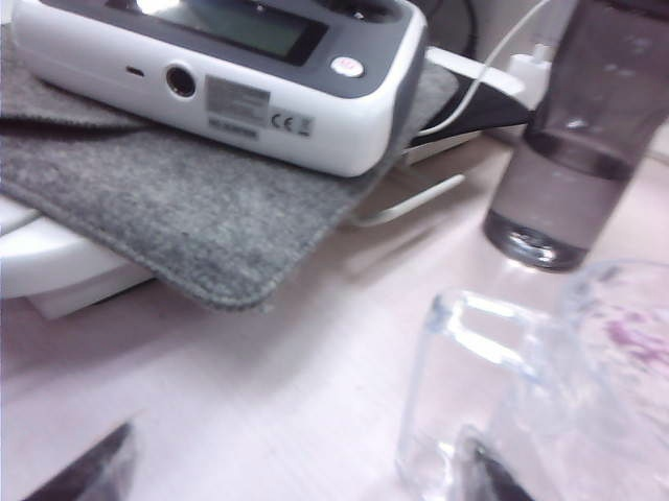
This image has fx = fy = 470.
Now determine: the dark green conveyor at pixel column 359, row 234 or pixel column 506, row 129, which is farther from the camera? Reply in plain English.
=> I can't spot any dark green conveyor.
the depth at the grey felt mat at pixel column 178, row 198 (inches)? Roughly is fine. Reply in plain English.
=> The scene depth at the grey felt mat at pixel column 178, row 198 is 7 inches.
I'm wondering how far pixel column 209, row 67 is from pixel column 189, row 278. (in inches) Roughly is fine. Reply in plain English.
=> Pixel column 189, row 278 and pixel column 209, row 67 are 3 inches apart.
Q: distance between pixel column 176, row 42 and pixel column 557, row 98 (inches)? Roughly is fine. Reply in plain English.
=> The distance of pixel column 176, row 42 from pixel column 557, row 98 is about 8 inches.
